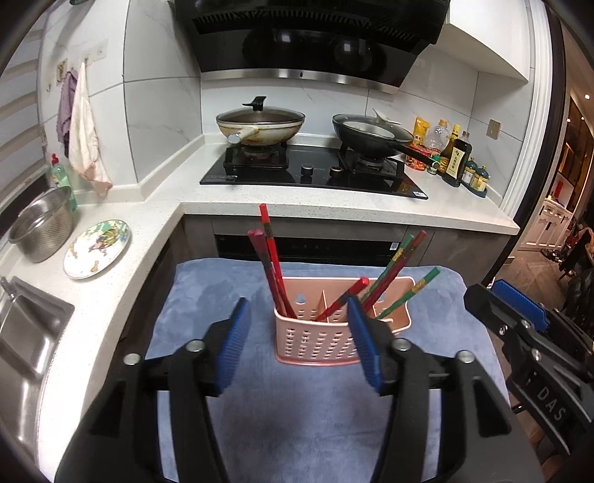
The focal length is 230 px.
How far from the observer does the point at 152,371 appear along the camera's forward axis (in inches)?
2.53

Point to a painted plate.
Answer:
(97,248)

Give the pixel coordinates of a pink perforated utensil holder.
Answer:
[316, 340]

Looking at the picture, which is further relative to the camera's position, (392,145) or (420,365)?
(392,145)

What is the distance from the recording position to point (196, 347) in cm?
7.5

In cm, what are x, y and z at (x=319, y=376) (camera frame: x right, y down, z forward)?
(3.4, 21.0, 30.8)

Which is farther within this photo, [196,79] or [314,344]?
[196,79]

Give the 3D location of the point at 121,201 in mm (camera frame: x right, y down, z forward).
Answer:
(-537, -119, 536)

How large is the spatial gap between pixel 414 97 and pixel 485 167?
1.600 feet

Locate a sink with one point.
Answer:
(22,334)

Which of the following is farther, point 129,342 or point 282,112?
point 282,112

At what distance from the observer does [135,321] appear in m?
0.349

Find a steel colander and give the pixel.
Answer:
(43,228)

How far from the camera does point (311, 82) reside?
2.770 feet

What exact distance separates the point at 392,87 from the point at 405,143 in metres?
0.371

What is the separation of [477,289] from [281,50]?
0.966 m

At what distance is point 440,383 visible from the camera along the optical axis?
61 millimetres

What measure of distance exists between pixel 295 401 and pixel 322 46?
3.457 ft

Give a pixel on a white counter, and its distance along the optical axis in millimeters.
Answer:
[334, 208], 590 millimeters

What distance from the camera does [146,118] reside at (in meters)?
0.491

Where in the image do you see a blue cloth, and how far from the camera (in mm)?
(297, 416), 256 mm

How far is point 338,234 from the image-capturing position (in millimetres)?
659

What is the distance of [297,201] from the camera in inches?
23.24
